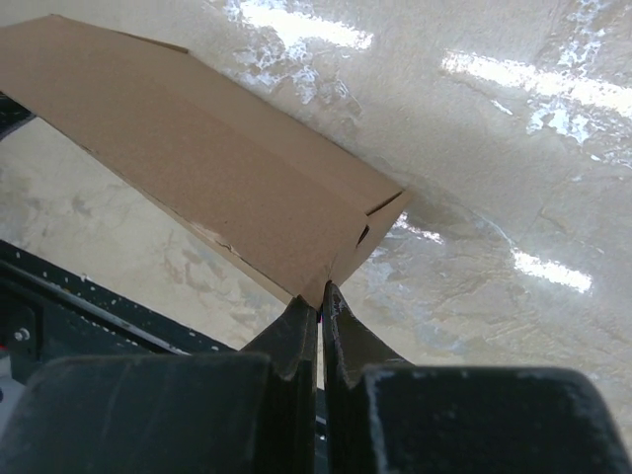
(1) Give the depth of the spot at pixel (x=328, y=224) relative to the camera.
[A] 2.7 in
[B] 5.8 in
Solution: B
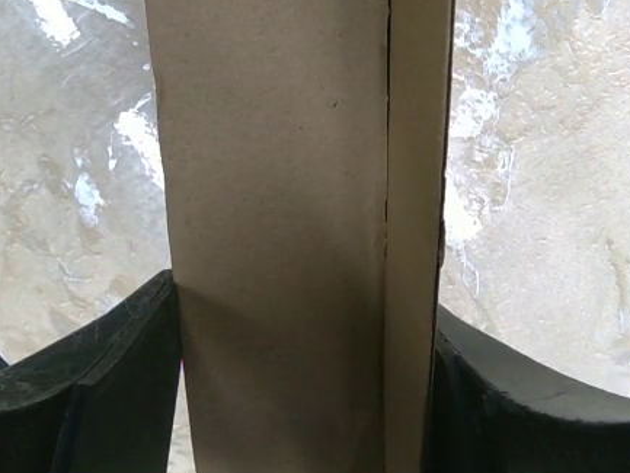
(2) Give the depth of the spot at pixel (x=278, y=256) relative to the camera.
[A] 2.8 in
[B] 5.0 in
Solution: B
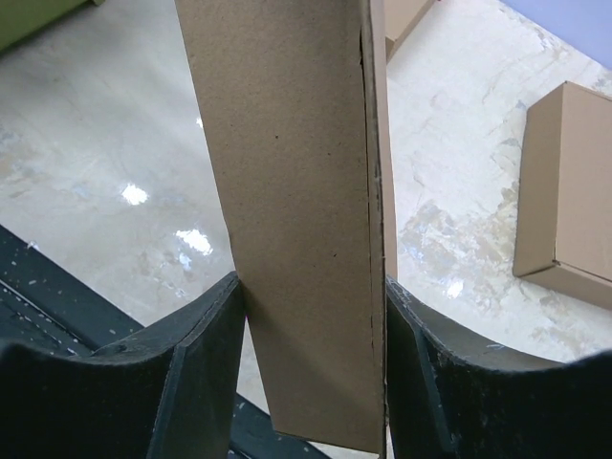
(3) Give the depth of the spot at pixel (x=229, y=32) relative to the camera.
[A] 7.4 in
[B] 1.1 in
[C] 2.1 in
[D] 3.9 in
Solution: D
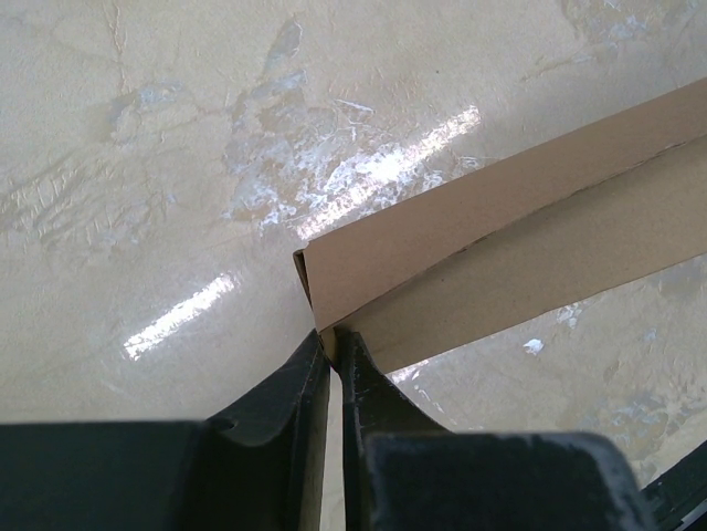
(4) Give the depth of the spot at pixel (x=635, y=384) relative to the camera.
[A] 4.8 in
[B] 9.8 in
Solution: B
